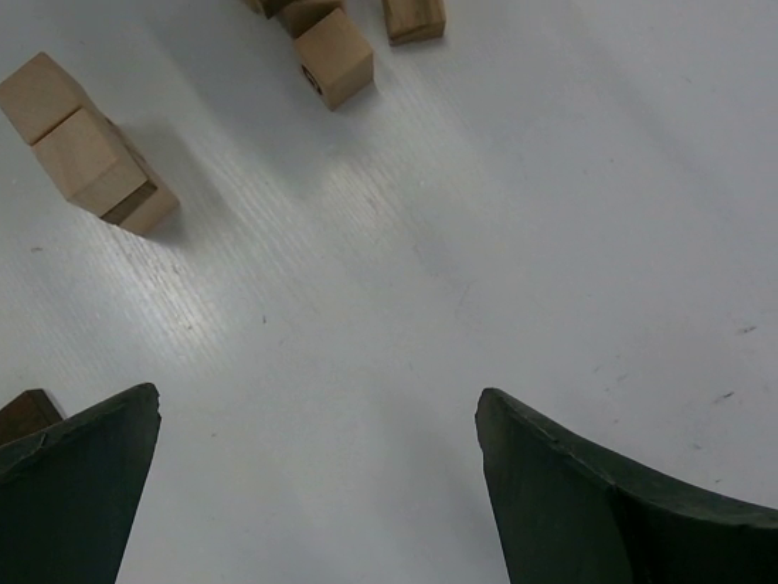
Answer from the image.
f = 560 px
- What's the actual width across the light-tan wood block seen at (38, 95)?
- About 32 mm.
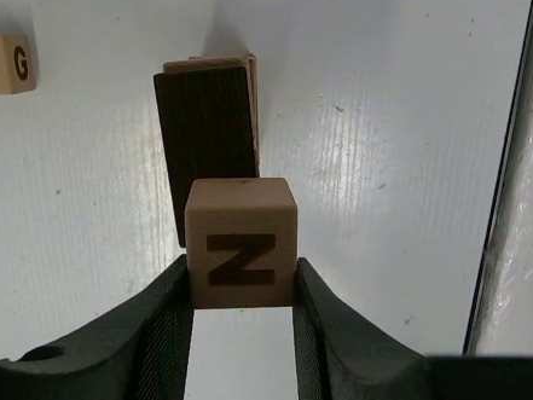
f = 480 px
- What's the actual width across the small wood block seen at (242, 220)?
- About 29 mm.
